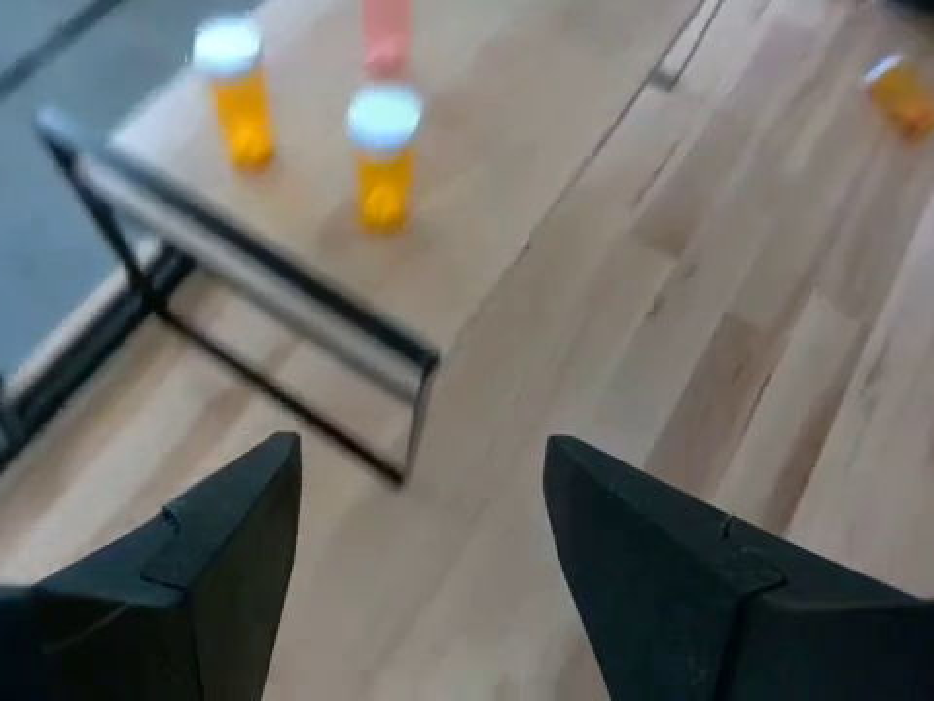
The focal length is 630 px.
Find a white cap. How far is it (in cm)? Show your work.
Pixel: (384, 113)
Edges: (349, 117), (419, 117)
Size in the image = 419 − 349 = 70 px
Physical size ≈ 2.6 cm
Depth = focal length × physical size / size in the image = 630 × 2.6 / 70 = 23.4 cm
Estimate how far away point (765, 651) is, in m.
0.057
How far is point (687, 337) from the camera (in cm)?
42.5
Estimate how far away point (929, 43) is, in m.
0.534
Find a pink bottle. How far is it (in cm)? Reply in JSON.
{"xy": [384, 37], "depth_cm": 30.5}
